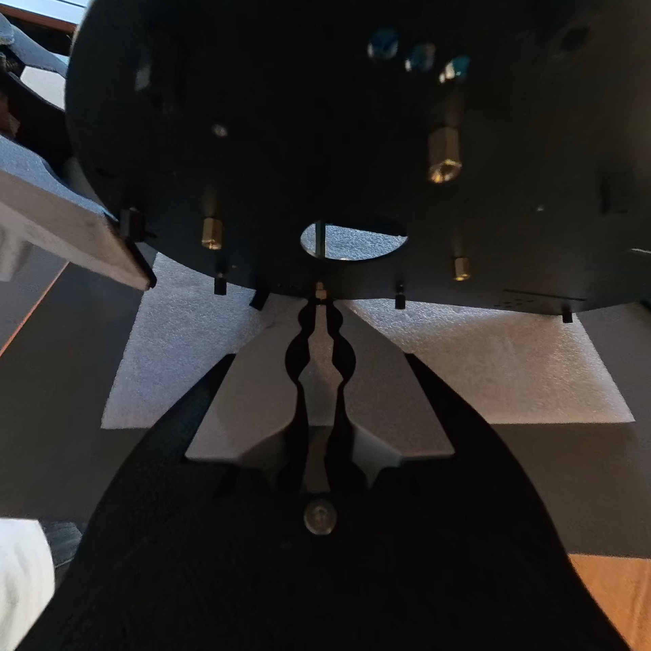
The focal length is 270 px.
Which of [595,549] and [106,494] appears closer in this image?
[106,494]

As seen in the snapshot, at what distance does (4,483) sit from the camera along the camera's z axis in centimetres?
10.8

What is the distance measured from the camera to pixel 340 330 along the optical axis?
0.107 m

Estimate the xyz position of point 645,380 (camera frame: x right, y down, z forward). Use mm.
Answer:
(241, 41, 206)

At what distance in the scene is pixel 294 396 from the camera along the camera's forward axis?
0.261 feet

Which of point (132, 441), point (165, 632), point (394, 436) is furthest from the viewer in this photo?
point (132, 441)

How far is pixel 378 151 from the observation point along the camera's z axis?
0.061m

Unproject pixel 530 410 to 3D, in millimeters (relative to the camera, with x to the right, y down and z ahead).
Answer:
(128, 53, 171)

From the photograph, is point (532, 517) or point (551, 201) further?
point (551, 201)

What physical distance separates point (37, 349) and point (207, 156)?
0.142 meters

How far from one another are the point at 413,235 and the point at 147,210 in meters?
0.087

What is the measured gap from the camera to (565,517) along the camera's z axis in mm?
146

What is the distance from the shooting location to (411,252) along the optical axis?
110 mm

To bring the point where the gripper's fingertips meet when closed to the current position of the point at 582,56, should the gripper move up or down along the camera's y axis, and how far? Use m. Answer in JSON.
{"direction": "up", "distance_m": 0.028}

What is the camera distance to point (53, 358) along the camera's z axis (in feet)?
0.434

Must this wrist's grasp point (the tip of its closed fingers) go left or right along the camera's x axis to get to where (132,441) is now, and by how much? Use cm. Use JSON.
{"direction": "left", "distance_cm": 8.5}

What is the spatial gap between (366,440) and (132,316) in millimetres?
145

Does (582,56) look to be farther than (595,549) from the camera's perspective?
No

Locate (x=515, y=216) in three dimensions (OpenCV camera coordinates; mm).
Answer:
(59, -34, 84)

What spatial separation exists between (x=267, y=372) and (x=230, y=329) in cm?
7.7

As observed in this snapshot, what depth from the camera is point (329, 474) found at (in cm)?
13.2

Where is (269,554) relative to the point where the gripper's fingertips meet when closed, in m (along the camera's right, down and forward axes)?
(-0.008, 0.051, -0.108)

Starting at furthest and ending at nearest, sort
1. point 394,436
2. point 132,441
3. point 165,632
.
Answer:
1. point 132,441
2. point 394,436
3. point 165,632

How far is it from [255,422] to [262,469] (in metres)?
0.011

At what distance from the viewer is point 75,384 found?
12.9 centimetres

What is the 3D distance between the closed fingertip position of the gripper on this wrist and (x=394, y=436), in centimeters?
9.6

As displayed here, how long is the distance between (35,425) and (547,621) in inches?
6.96
